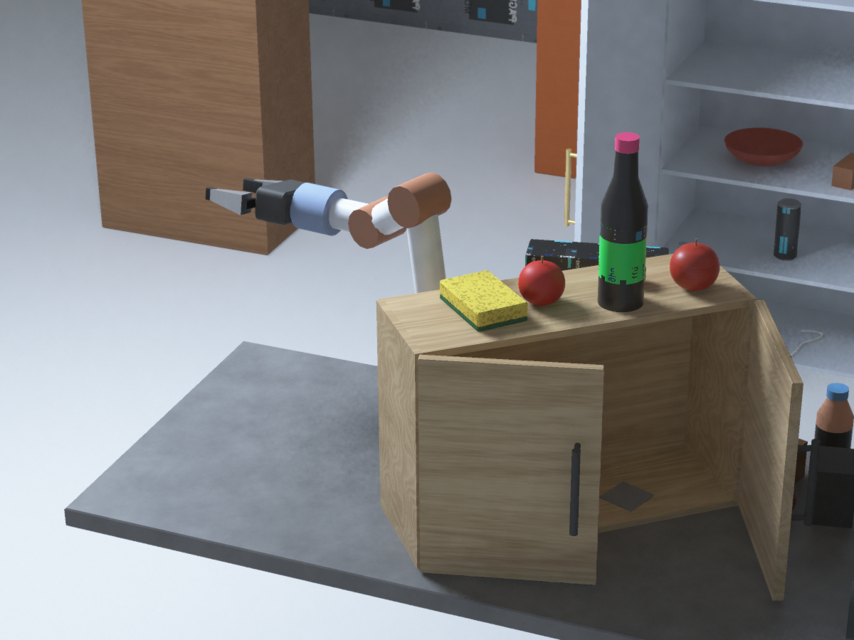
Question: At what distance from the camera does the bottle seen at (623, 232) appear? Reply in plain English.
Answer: Approximately 2.43 m.

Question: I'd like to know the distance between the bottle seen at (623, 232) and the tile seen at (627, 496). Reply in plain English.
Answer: Approximately 0.42 m.

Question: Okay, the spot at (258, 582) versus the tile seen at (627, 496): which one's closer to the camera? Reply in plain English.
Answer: The nearer one is the tile seen at (627, 496).

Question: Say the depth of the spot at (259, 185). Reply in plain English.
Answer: 2.90 m or so.

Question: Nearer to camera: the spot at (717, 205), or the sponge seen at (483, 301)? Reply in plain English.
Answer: The sponge seen at (483, 301).

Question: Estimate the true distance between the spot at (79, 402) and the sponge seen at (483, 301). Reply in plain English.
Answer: The distance is about 1.97 m.

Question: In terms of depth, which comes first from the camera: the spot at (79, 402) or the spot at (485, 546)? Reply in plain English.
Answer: The spot at (485, 546) is nearer the lens.

